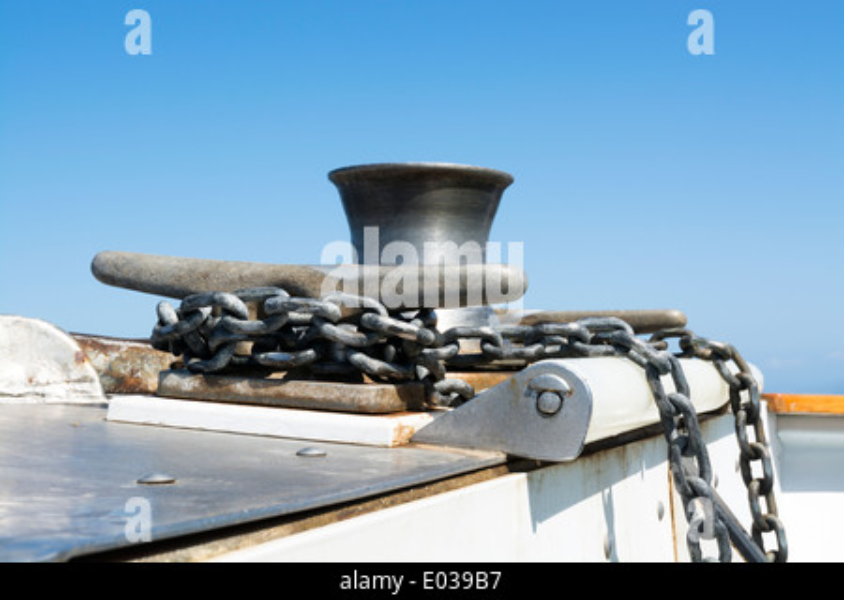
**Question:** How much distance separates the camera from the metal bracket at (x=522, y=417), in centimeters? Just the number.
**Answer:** 99.1

